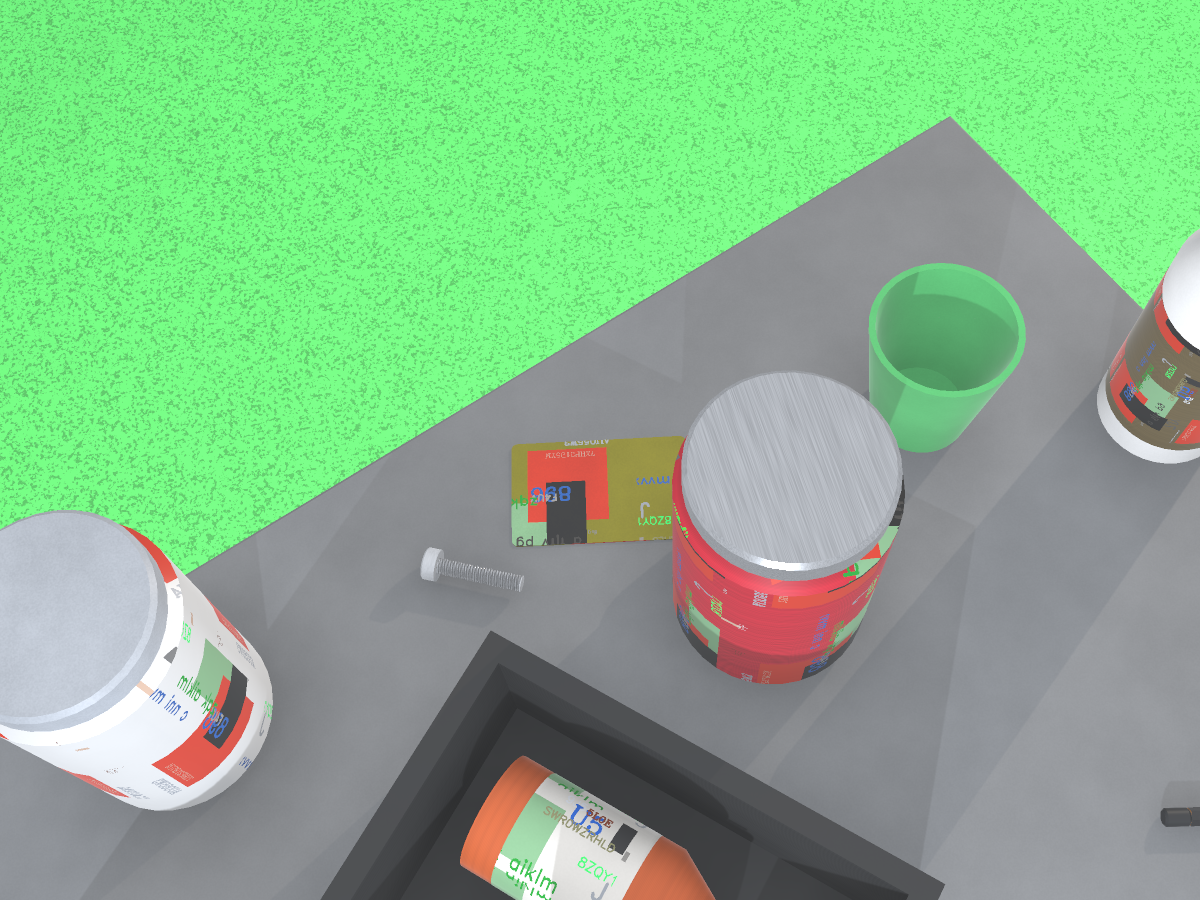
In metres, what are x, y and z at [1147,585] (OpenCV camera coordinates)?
(0.252, 0.062, 0.629)

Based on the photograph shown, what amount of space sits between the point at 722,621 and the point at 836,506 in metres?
0.084

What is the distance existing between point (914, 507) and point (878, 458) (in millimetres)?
157

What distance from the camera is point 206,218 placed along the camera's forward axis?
5.901ft

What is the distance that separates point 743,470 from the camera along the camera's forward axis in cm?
50.4

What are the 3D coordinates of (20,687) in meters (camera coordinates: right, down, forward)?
(-0.203, 0.083, 0.478)

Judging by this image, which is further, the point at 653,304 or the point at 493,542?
the point at 653,304

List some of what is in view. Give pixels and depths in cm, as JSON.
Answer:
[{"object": "bolt", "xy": [466, 571], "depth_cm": 63.7}, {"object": "cup", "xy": [940, 351], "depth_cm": 66.4}]

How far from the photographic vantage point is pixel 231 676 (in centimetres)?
56.2

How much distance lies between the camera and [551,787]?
557mm

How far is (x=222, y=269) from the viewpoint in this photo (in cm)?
176.3

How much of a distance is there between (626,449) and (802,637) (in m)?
0.157

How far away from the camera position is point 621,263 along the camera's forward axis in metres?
1.737

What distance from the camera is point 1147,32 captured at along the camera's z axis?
1.851 m

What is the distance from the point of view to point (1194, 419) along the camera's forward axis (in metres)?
0.612

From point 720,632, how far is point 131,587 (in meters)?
0.233

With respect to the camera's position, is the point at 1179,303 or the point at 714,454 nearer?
the point at 714,454

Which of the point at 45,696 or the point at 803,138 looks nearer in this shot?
the point at 45,696
